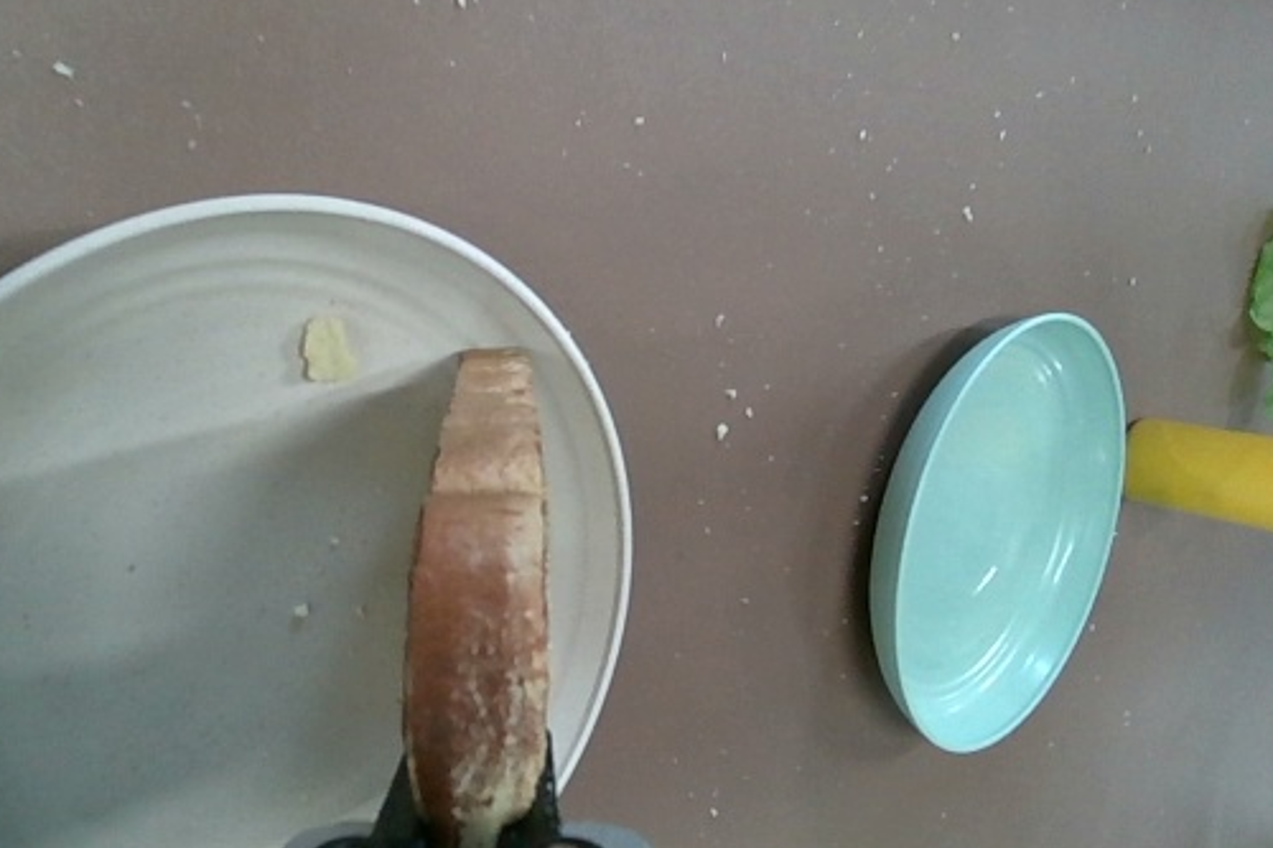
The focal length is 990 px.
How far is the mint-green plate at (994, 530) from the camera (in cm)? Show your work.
Physical size ~ 19.3 cm
Edge pixels: (935, 745), (1055, 313)
Apparent size = sqrt((1055 - 935)**2 + (745 - 313)**2) = 448 px
Depth = focal length * physical size / apparent size = 990 * 19.3 / 448 = 42.6 cm
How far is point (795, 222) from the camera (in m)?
0.341
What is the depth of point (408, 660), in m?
0.126
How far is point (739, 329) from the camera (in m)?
0.332
